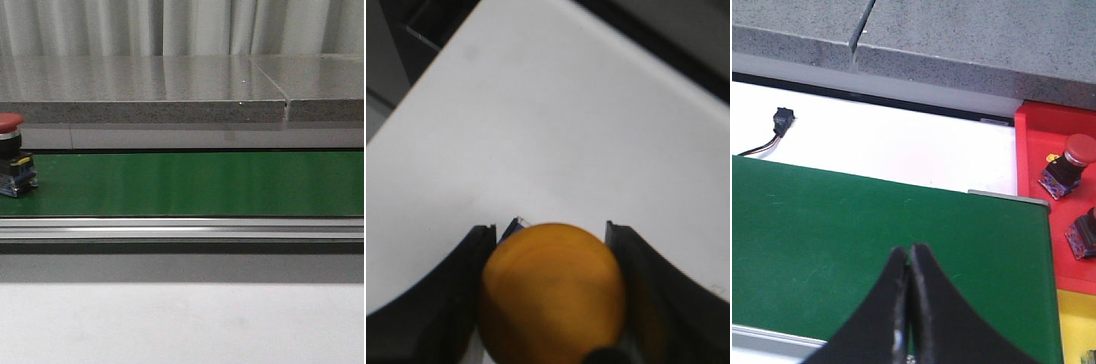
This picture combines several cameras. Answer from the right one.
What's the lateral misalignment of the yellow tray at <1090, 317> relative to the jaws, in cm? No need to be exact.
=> Lining my fingers up with the yellow tray at <1090, 317> takes a sideways move of 17 cm to the right.
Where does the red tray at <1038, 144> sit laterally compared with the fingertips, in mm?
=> The lateral shift required before the jaws line up with the red tray at <1038, 144> is 167 mm to the right.
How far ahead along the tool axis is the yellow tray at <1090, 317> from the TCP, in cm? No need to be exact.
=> Along the tool axis, the yellow tray at <1090, 317> sits beyond the tool tip by 19 cm.
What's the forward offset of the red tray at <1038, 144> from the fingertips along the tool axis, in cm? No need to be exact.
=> The axial distance from the jaws to the red tray at <1038, 144> is 38 cm.
